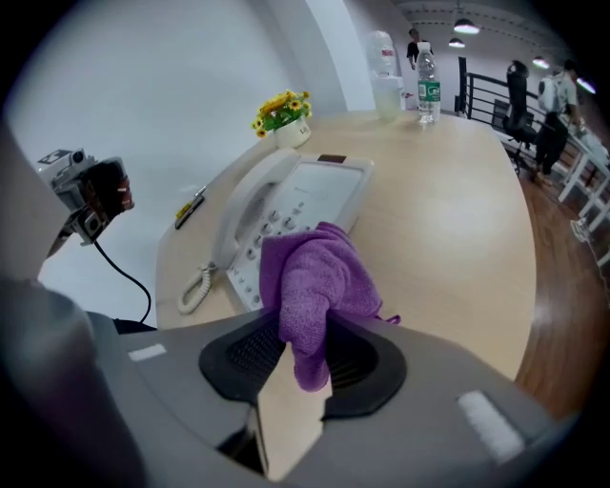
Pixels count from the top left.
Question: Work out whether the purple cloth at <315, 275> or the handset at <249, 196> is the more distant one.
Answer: The handset.

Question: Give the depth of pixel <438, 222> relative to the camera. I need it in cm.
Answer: Roughly 13.3 centimeters.

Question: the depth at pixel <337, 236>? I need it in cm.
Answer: Roughly 11.2 centimeters.

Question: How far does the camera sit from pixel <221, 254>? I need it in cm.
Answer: Roughly 17.6 centimeters.

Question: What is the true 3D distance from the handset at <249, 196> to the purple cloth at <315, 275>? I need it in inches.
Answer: Roughly 5.2 inches.

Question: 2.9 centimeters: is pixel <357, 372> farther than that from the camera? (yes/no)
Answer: Yes.

